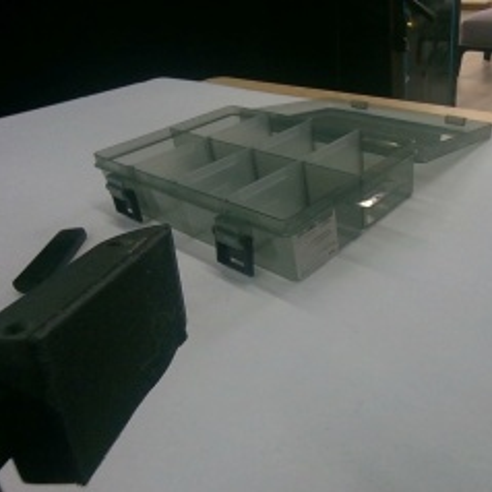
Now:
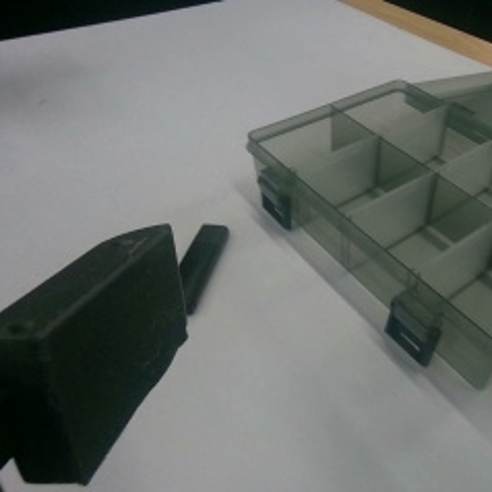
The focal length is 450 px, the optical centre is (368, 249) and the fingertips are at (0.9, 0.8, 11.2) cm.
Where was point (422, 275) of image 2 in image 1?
[230, 199]
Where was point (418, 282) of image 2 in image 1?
[228, 205]
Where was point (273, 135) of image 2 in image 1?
[122, 154]
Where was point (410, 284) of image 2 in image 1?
[223, 210]
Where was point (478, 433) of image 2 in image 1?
[294, 306]
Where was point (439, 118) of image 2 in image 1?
[263, 122]
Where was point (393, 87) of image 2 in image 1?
[228, 112]
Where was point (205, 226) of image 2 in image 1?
[62, 231]
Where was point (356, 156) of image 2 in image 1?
[191, 154]
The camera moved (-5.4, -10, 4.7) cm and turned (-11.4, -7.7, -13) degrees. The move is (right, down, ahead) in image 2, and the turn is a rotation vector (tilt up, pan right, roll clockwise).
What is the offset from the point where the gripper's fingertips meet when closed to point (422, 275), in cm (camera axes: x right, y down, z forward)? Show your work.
Match in image 1: (230, 199)
Lens distortion: small
Without the rotation = (230, 199) rotated by (11.4, 7.7, 13) degrees = (314, 85)
Shift in y = 85 - 275 = -190 px
Pixels from centre = 85 - 249 = -164 px
Depth = (focal length · move down - pixels from centre · move ahead) / shift = (450 · (-10) - (-164) · 4.7) / (-190) = (-4500 - (-770.8)) / (-190) = -3729.2 / (-190) = 19.6 cm
Right of the camera = (x - centre x) · depth / focal length = (422 - 368) · 19.6 / 450 = 2.4 cm
Down from the camera = (y - centre y) · depth / focal length = (275 - 249) · 19.6 / 450 = 1.1 cm
From the fingertips = (right, down, depth) - fingertips = (2.4, 1.1, 19.6) - (0.9, 0.8, 11.2) = (1.5, 0.3, 8.4) cm
Between the fingers? no
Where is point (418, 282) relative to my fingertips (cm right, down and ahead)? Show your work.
Match in image 1: (228, 205)
Lens distortion: small
Without the rotation = (228, 205) rotated by (11.4, 7.7, 13) degrees = (311, 90)
Shift in y = 90 - 282 = -192 px
Pixels from centre = 90 - 249 = -159 px
Depth = (focal length · move down - pixels from centre · move ahead) / shift = (450 · (-10) - (-159) · 4.7) / (-192) = (-4500 - (-747.3)) / (-192) = -3752.7 / (-192) = 19.5 cm
Right of the camera = (x - centre x) · depth / focal length = (418 - 368) · 19.5 / 450 = 2.2 cm
Down from the camera = (y - centre y) · depth / focal length = (282 - 249) · 19.5 / 450 = 1.4 cm
From the fingertips = (right, down, depth) - fingertips = (2.2, 1.4, 19.5) - (0.9, 0.8, 11.2) = (1.3, 0.6, 8.3) cm
Between the fingers? no
